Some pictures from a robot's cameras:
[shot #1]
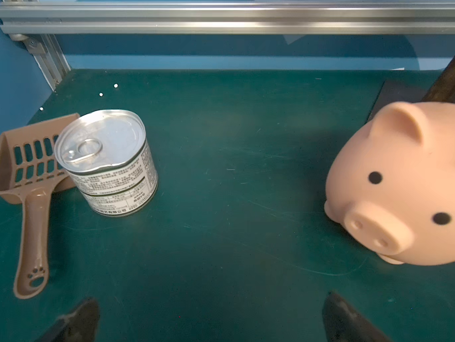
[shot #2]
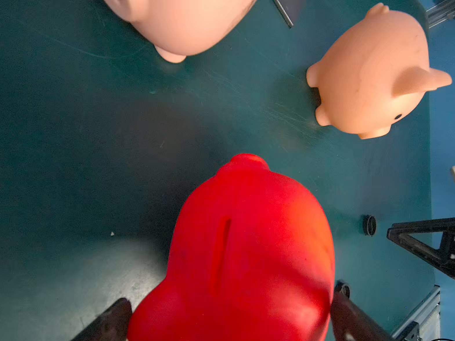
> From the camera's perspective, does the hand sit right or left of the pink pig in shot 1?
left
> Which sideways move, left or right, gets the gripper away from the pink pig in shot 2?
left
